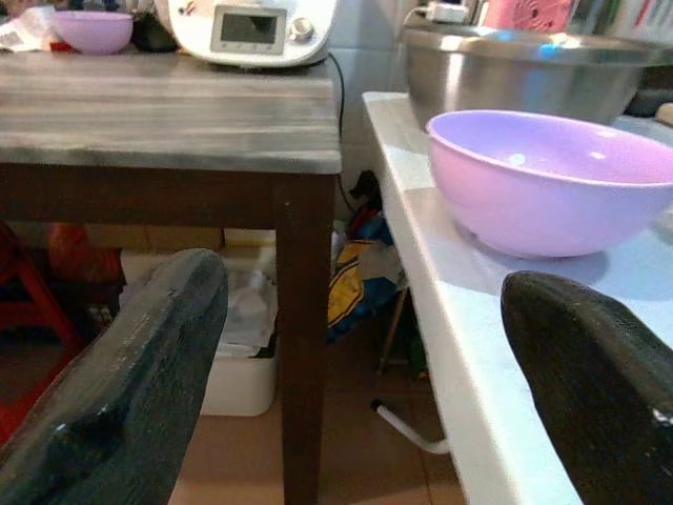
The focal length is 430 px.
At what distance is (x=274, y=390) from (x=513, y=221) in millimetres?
866

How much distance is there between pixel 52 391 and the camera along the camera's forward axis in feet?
0.191

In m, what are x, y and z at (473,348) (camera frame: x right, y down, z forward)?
(0.059, 0.043, 0.189)

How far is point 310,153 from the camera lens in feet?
1.290

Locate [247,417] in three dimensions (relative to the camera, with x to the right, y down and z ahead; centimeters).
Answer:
(-22.1, 38.1, 97.7)

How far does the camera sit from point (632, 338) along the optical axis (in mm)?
66

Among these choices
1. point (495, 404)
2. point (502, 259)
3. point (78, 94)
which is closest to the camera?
point (495, 404)

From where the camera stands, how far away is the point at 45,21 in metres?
0.817

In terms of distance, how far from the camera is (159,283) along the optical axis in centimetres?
7.7

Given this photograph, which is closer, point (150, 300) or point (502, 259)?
point (150, 300)

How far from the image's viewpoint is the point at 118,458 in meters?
0.056

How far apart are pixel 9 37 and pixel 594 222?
1.034 meters

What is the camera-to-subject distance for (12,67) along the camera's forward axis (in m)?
0.656

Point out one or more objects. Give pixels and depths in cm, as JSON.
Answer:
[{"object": "lilac bowl", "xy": [547, 179], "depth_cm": 19.6}]

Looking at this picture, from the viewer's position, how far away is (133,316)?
68mm

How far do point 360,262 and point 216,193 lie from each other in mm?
430

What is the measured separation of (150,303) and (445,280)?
0.188 metres

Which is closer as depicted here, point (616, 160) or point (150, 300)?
point (150, 300)
